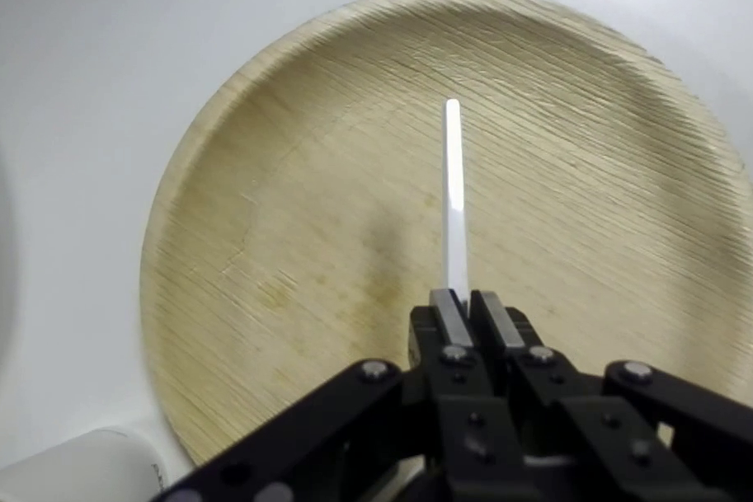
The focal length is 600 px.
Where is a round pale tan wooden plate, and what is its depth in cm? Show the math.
Pixel: (620, 238)
Opposite edges: (145, 242), (748, 176)
Apparent size = sqrt((748 - 145)**2 + (242 - 176)**2) = 607 px
Real size ~ 23.2 cm
Depth = focal length * real size / apparent size = 600 * 23.2 / 607 = 22.9 cm
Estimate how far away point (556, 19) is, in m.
0.228
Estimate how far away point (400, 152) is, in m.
0.252
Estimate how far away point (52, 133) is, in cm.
27.7
